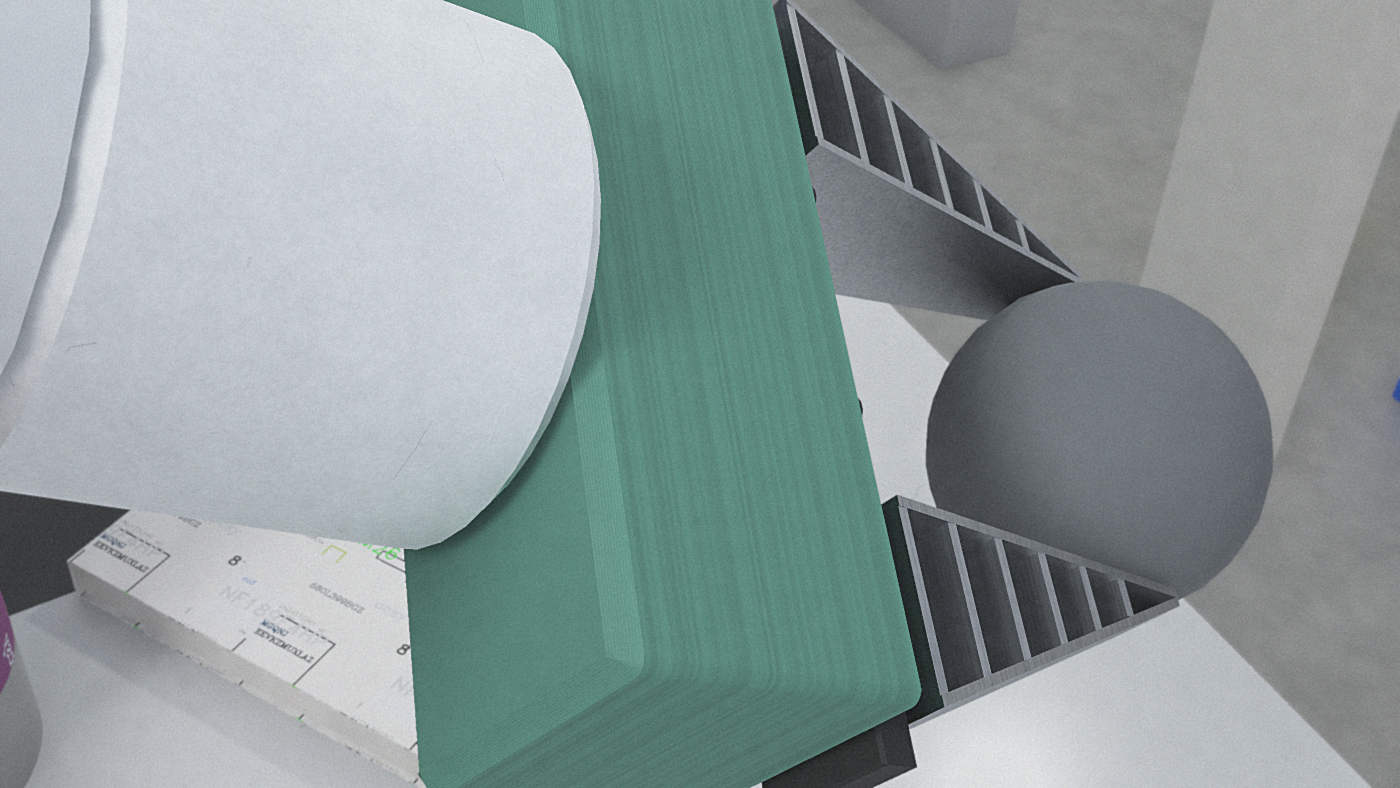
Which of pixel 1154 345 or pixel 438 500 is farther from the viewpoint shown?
pixel 1154 345

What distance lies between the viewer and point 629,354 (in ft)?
0.639

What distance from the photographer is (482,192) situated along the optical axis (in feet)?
0.590

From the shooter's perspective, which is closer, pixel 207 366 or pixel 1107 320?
pixel 207 366

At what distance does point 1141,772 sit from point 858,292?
311 mm

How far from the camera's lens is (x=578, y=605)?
7.15 inches

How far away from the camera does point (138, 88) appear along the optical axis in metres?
0.158

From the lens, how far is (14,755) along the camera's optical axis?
0.510 metres

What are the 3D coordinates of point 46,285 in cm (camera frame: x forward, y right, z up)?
(15.8, -6.0, 1.0)

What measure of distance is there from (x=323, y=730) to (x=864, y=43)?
2291 mm

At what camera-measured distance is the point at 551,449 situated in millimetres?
192

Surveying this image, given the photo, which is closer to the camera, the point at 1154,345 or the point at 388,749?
the point at 1154,345

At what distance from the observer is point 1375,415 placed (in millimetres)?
2059

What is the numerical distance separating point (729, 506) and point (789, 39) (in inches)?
3.66

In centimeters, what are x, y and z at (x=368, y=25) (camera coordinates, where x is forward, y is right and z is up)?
(17.9, -3.5, 3.9)

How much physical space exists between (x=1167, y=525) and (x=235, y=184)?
0.515 feet

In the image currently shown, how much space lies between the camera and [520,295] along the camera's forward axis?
18.2 centimetres
